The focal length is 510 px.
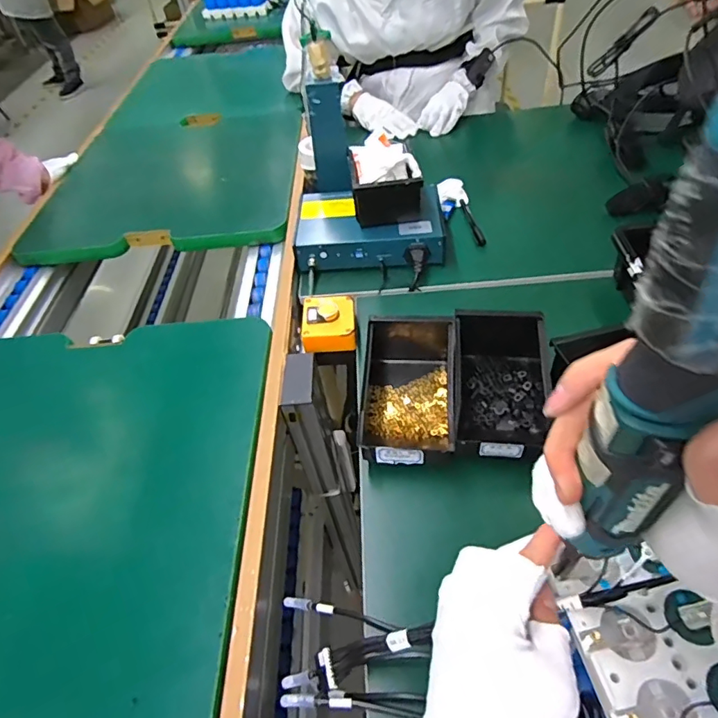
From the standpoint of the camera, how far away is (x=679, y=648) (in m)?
0.308

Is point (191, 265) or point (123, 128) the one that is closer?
point (123, 128)

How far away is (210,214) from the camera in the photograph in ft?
5.884

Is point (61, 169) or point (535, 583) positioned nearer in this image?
point (535, 583)

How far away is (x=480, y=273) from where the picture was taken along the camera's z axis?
77.1 centimetres

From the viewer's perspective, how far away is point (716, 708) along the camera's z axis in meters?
0.286

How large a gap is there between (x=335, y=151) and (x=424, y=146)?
315 millimetres

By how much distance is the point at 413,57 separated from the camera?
1.121 metres

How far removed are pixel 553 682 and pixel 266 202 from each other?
1.745 m

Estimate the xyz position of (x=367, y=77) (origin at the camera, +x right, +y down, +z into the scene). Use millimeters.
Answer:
(20, -657, 1181)

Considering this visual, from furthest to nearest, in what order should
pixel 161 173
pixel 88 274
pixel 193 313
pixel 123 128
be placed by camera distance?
pixel 193 313, pixel 161 173, pixel 123 128, pixel 88 274

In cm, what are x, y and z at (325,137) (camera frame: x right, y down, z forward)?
(-5.6, -37.2, 85.2)

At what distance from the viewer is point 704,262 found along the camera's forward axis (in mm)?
133

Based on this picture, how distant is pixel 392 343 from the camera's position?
68.3cm

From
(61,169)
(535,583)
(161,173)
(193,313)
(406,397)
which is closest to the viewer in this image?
(535,583)

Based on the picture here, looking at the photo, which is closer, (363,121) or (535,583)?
(535,583)

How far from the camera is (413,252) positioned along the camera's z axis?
76.5 centimetres

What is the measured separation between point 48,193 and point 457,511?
1.007 metres

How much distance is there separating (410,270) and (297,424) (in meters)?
0.302

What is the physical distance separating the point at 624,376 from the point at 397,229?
2.020ft

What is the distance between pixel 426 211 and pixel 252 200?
1.140 metres

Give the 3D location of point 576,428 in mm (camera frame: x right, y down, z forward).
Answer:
(101, 32, 234)

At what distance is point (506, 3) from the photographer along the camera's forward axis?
41.38 inches
